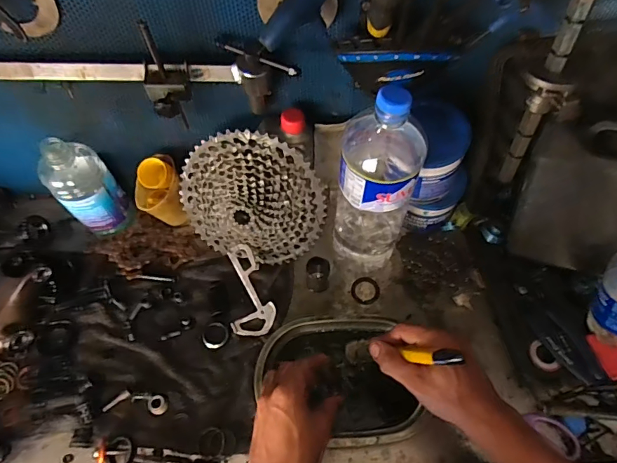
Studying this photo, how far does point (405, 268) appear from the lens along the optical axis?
63.9cm

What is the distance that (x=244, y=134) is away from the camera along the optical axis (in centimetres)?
54.9

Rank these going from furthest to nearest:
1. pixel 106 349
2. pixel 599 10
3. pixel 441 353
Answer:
pixel 106 349
pixel 599 10
pixel 441 353

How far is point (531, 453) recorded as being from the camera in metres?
0.372

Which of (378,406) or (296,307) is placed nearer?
(378,406)

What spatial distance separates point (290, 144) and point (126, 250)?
0.933 feet

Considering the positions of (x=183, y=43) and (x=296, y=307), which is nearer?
(x=183, y=43)

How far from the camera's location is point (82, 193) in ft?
1.937

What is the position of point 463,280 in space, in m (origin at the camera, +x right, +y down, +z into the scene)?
(0.227, 0.072, 0.625)

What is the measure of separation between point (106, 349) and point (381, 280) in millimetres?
380

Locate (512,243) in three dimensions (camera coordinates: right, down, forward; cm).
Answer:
(27.6, 1.6, 57.2)

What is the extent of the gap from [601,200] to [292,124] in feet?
1.285

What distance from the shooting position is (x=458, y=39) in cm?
43.7

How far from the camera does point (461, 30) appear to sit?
0.426 m

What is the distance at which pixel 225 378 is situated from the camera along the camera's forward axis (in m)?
0.567

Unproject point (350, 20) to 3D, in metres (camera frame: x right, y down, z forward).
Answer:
(0.045, -0.219, 0.451)

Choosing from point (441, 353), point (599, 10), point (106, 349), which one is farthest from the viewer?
point (106, 349)

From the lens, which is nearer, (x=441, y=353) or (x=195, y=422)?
(x=441, y=353)

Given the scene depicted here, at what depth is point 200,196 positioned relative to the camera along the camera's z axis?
599mm

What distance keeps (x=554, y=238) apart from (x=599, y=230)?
0.174ft

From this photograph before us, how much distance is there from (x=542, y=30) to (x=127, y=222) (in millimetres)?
599

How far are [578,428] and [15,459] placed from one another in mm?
682

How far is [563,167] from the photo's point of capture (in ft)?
1.698
